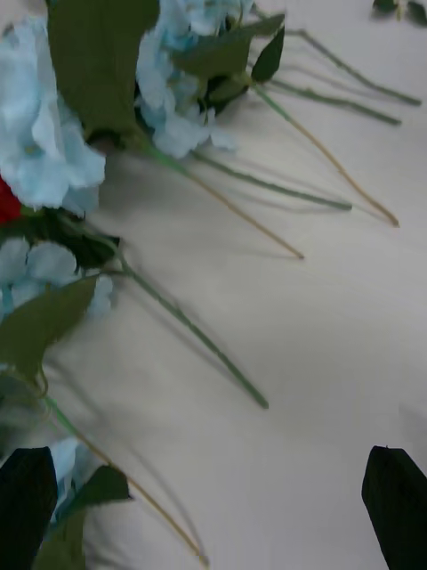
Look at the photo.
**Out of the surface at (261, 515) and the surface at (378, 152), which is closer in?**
The surface at (261, 515)

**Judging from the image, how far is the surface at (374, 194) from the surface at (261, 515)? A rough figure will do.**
Around 0.33 metres

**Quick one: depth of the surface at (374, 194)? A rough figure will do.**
Around 0.37 metres

